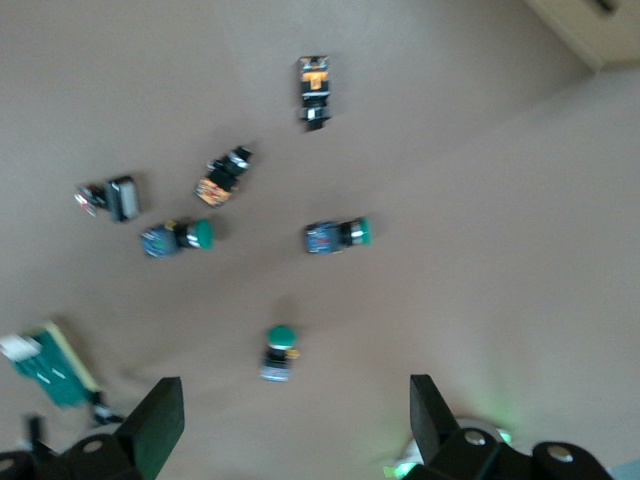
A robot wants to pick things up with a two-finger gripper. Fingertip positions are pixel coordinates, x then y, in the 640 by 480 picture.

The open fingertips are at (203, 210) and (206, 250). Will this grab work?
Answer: Yes

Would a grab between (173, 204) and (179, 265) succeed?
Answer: Yes

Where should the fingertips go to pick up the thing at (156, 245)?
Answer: [[174, 213], [186, 256]]

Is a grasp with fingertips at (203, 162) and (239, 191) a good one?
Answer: Yes

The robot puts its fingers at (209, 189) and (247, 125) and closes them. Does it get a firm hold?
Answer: No

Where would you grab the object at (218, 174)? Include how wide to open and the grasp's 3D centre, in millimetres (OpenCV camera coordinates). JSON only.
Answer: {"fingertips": [[202, 159], [244, 187]], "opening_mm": 59, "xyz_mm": [-118, -81, 464]}

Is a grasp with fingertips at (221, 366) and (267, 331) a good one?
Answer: No

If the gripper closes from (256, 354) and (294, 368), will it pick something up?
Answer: Yes

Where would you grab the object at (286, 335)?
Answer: [[260, 369], [303, 332]]

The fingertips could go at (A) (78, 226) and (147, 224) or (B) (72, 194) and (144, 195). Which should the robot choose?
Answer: B

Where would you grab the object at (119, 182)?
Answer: [[106, 162], [126, 230]]

